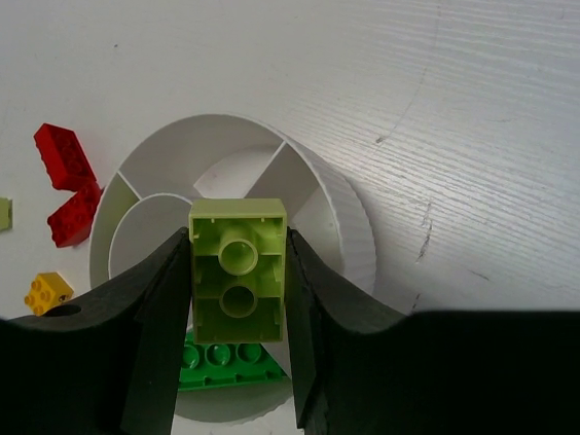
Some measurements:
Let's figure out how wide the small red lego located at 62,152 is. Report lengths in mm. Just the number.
37
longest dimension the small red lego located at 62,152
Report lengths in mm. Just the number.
69
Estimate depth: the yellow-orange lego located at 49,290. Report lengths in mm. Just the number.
356
